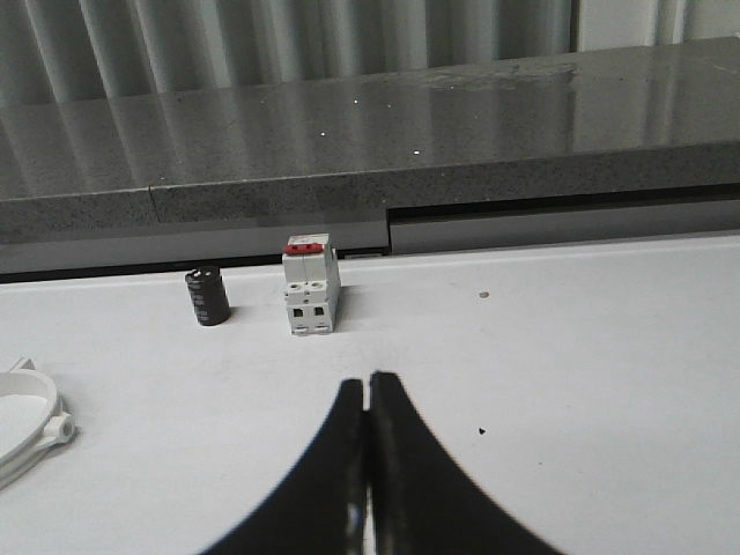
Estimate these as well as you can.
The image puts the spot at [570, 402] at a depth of 37.7 cm.
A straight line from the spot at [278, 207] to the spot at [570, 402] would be 32.4 cm long.
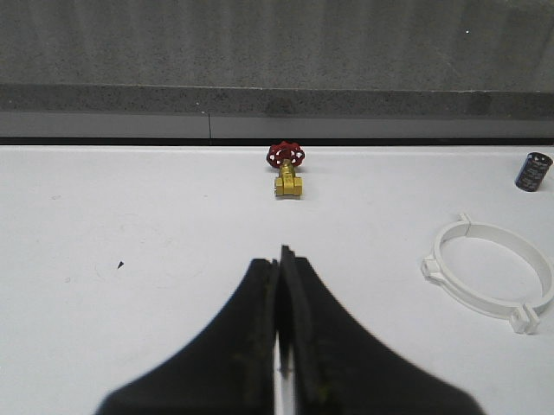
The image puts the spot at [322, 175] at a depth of 59.0 cm.
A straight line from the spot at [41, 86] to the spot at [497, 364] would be 60.7 cm long.
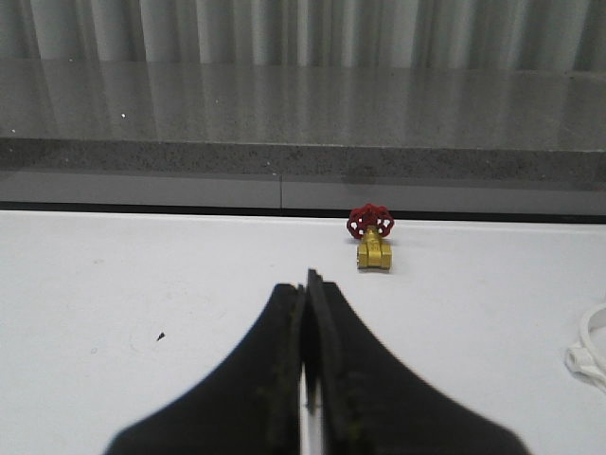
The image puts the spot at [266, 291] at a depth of 44.7 cm.
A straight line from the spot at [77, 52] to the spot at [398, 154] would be 90.7 cm long.
